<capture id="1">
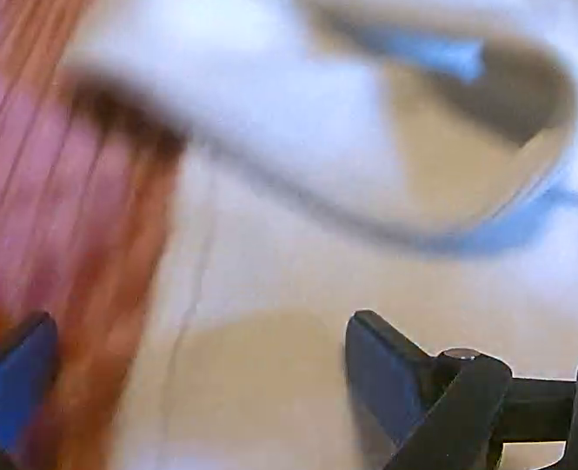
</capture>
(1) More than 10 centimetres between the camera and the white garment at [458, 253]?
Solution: yes
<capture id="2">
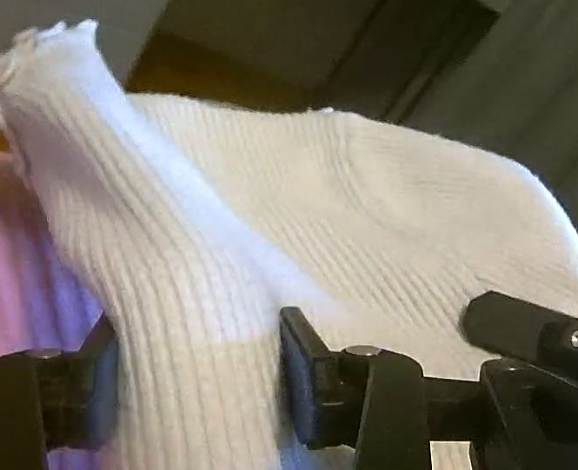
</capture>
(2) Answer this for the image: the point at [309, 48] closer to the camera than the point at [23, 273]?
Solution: no
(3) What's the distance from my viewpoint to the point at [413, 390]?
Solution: about 9.6 centimetres
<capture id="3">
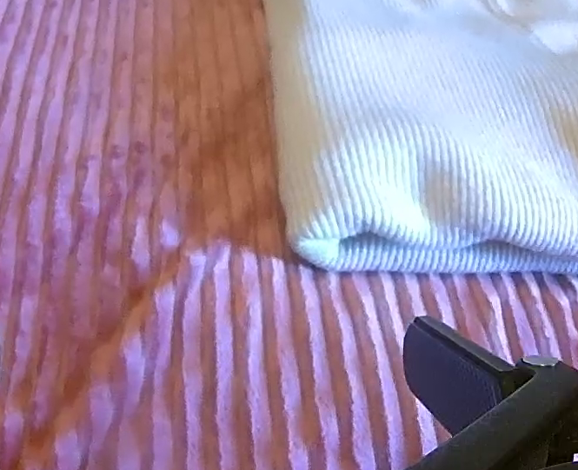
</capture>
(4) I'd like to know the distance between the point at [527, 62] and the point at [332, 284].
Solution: about 16.9 centimetres
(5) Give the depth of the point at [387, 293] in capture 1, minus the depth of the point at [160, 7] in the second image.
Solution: -97.9 centimetres
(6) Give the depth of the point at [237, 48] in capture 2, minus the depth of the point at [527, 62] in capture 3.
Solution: 141.3 centimetres
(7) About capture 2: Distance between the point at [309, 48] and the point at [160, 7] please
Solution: about 74.2 centimetres
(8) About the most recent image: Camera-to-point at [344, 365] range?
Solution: about 27.0 centimetres
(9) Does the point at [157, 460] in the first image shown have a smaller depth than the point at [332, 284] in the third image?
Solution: yes
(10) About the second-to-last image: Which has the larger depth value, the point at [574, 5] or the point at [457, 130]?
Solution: the point at [457, 130]
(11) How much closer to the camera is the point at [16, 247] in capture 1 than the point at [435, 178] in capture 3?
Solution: 10.9 centimetres
